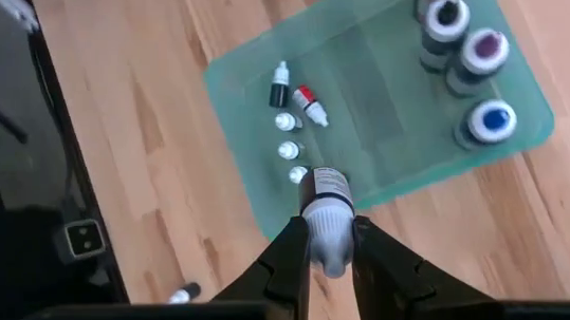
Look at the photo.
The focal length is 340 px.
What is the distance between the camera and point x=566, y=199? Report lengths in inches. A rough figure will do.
Approx. 12 inches.
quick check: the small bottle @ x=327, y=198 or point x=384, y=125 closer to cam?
The small bottle @ x=327, y=198.
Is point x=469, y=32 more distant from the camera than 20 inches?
No.
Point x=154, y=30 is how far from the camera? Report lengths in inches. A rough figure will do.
Approx. 18 inches.
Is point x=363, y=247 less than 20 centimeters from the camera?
Yes.
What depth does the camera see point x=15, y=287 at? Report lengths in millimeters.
Approx. 458 millimeters.
